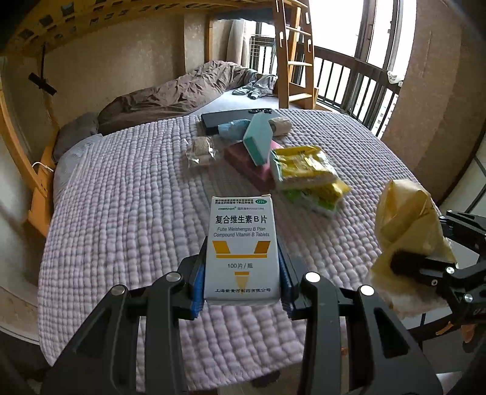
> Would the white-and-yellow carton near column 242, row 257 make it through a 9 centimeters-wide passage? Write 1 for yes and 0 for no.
1
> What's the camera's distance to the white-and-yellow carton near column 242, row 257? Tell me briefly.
Looks like 9 centimeters.
